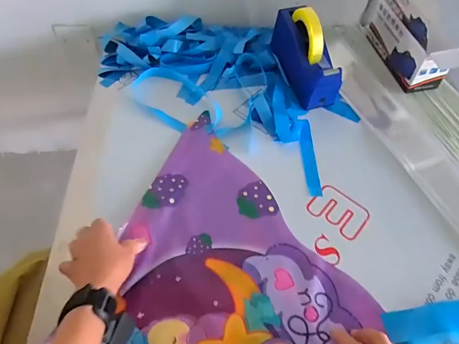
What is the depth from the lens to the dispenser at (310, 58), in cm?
70.2
